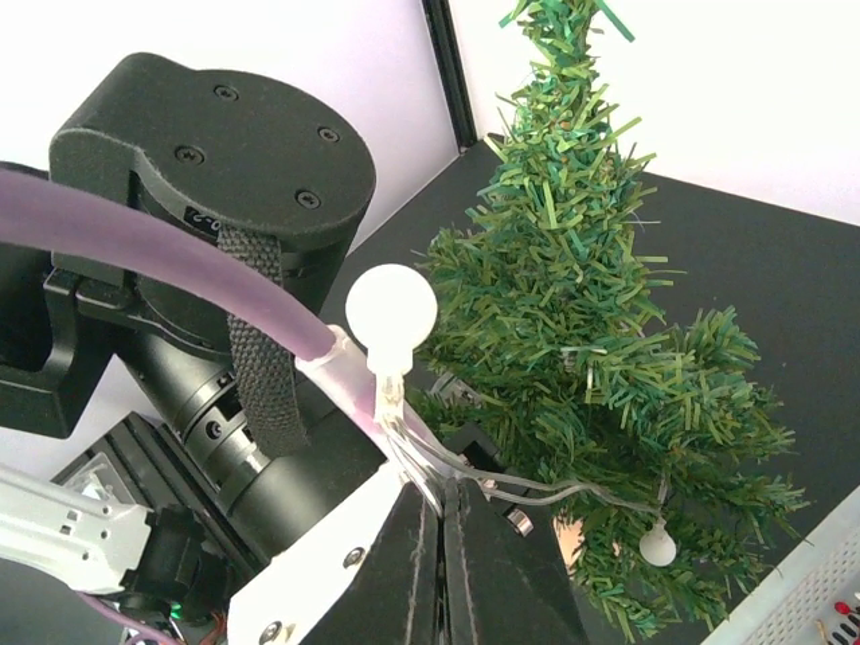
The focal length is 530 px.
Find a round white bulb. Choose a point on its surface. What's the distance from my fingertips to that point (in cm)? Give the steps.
Where the fingertips would meet: pixel (439, 507), depth: about 9.6 cm
Round white bulb: pixel (659, 547), depth: about 23.9 cm
Forward = object depth - fingertip depth = 23.9 - 9.6 = 14.3 cm
Right of the fingertips: about 10.5 cm
Down from the fingertips: about 6.9 cm
Distance = sqrt(forward^2 + right^2 + down^2) = sqrt(14.3^2 + 10.5^2 + 6.9^2) = 19.0 cm
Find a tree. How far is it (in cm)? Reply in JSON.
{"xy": [595, 393], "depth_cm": 23.8}
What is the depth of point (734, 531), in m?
0.263
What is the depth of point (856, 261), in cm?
59.7
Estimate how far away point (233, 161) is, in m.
0.116
